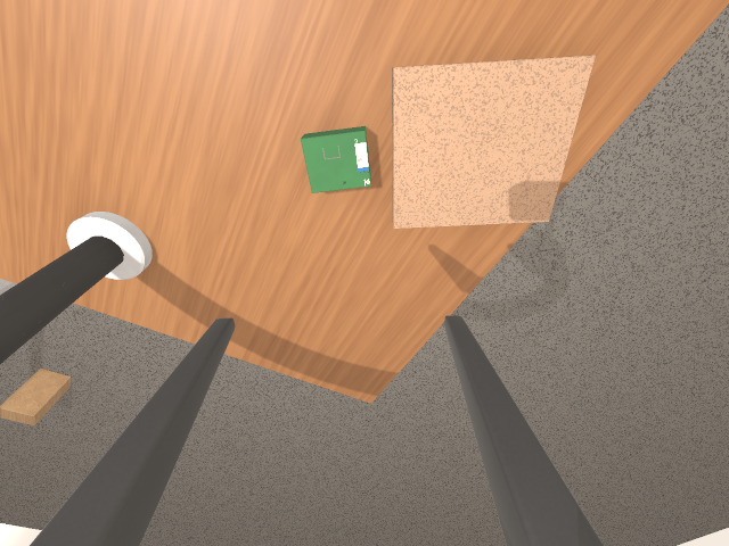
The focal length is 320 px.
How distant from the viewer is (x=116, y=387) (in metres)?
1.836

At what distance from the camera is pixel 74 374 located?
1.778 m

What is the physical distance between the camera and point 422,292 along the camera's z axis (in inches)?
18.01

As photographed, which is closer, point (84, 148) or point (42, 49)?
point (42, 49)

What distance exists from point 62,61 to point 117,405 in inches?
88.47

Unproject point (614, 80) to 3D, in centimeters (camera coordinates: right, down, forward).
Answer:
(24.6, -19.0, 31.5)

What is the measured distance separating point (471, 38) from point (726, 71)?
1.302m

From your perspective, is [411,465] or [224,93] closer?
[224,93]

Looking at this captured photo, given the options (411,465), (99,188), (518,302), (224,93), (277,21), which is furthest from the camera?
(411,465)

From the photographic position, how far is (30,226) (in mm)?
404

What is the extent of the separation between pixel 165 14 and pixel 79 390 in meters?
2.335

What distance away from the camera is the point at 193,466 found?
232.2 cm

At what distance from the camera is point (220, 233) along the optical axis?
408 millimetres

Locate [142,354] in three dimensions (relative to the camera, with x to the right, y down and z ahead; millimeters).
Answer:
(-1166, 429, 1688)

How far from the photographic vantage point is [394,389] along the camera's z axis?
6.030 ft

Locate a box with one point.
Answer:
(337, 159)

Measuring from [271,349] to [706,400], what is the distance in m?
2.633

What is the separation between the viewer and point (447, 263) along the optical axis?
1.413ft
